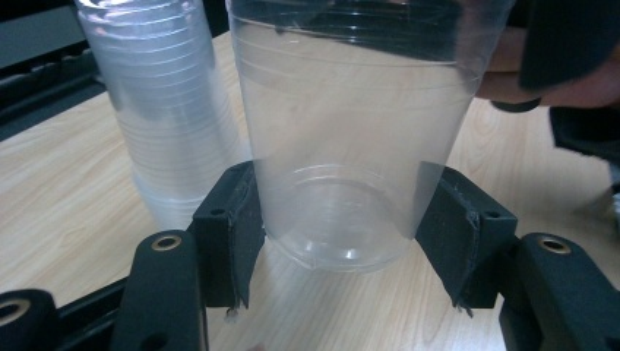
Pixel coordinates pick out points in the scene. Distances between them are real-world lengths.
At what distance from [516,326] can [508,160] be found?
320 millimetres

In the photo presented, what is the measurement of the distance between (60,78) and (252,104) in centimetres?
211.0

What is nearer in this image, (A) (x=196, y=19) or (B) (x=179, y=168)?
(A) (x=196, y=19)

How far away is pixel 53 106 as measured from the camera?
146.9 cm

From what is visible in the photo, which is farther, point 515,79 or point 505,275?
point 515,79

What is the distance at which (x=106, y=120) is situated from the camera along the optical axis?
15.32 inches

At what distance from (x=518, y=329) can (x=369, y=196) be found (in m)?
0.043

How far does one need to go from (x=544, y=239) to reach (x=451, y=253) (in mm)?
22

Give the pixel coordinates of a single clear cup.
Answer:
(344,146)

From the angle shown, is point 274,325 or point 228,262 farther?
point 274,325

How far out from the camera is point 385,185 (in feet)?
0.246

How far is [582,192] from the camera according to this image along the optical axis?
30.4 cm

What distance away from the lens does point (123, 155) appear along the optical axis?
13.45 inches

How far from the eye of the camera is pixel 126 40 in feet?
0.419

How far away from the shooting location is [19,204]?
0.952 feet

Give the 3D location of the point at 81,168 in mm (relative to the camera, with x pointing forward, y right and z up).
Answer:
(325, -236, 7)

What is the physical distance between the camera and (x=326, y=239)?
8.5 cm

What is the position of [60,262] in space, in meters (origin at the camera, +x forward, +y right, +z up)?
(0.247, -0.195, -0.068)
